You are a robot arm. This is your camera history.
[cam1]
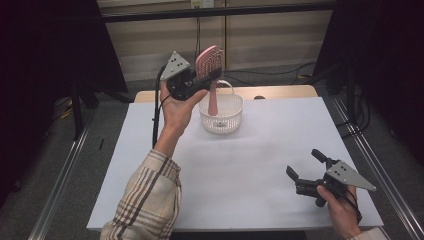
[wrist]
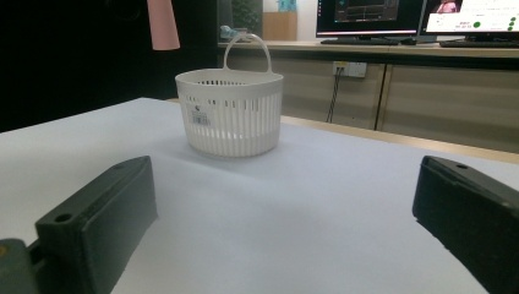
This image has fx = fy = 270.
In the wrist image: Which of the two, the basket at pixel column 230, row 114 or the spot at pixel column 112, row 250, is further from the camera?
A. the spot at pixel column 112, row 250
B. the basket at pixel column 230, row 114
B. the basket at pixel column 230, row 114
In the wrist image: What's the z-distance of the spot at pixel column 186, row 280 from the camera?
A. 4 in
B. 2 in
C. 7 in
C. 7 in
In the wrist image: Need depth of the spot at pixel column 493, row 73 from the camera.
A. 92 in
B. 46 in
B. 46 in
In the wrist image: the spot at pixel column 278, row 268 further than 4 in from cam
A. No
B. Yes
B. Yes
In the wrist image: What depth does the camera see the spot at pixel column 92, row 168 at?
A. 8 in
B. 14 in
B. 14 in
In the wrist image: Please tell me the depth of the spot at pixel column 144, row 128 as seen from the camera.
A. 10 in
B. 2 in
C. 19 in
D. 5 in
C. 19 in
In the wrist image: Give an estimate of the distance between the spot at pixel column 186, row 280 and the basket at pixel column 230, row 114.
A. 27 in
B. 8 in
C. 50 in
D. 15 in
B. 8 in
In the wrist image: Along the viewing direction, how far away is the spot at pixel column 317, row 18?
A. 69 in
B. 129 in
A. 69 in
